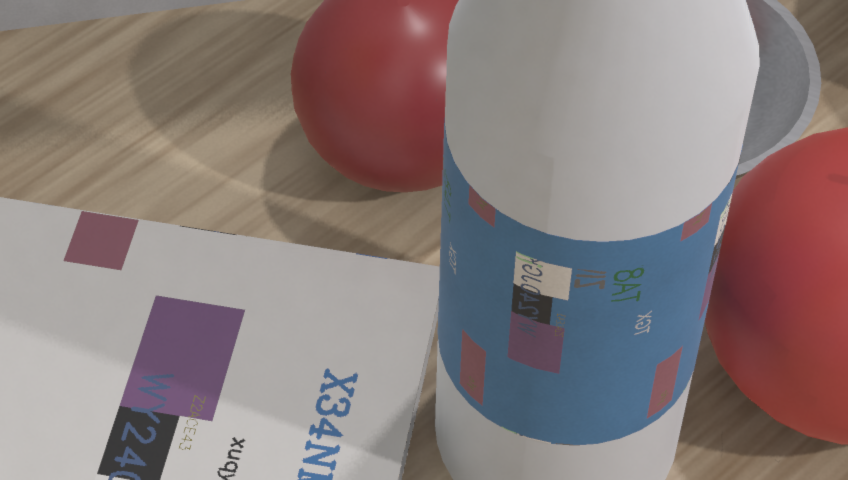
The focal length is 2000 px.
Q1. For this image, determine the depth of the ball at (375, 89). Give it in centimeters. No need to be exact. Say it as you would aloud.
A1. fifty centimetres

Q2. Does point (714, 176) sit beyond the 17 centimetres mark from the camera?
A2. yep

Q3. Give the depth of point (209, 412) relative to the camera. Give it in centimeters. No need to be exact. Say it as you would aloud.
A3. forty-eight centimetres

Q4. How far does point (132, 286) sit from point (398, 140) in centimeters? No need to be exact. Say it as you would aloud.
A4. eight centimetres

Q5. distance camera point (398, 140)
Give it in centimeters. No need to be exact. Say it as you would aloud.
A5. fifty centimetres

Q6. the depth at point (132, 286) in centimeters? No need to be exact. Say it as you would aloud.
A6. fifty-one centimetres

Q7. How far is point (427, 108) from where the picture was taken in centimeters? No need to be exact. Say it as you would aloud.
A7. fifty centimetres

